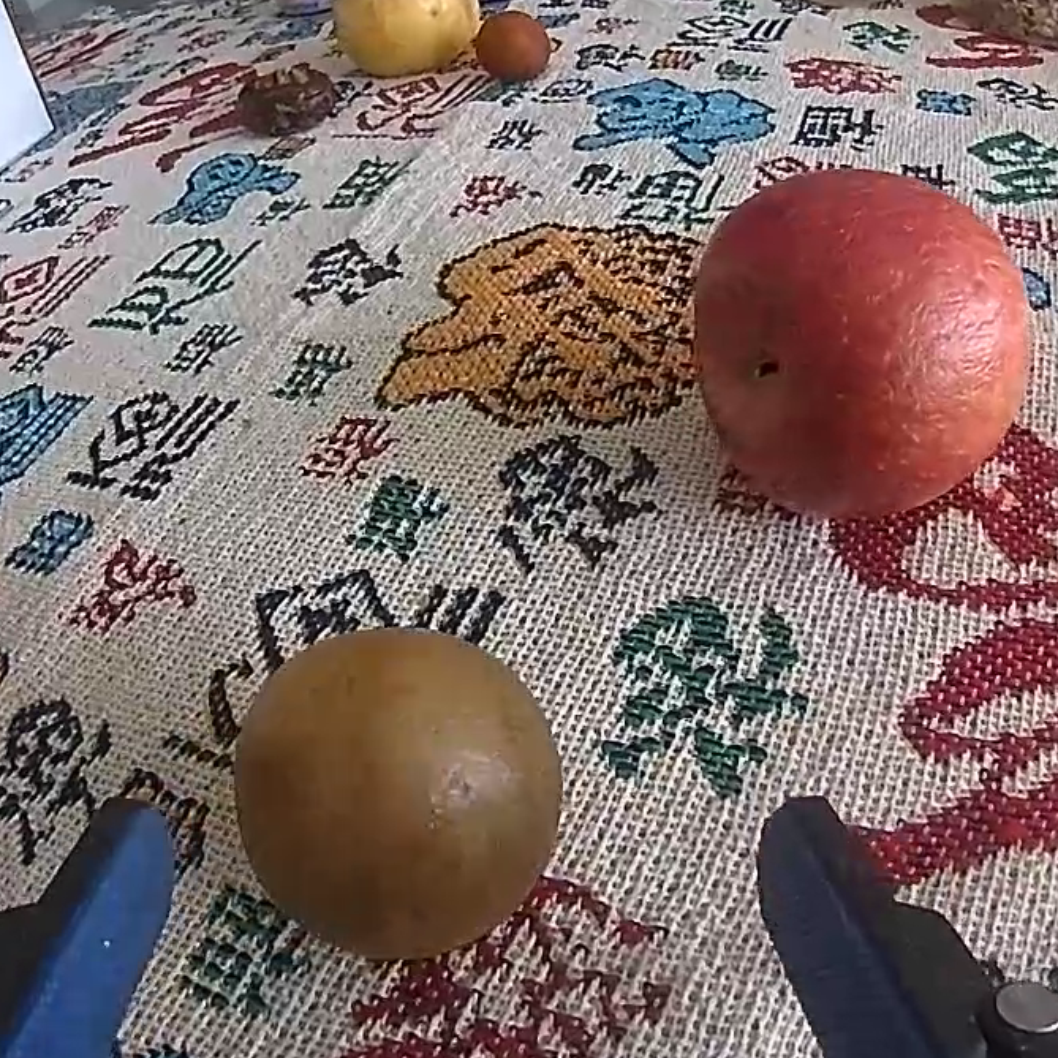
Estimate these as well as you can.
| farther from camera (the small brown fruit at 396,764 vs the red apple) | The red apple |
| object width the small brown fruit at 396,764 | 0.04 metres |
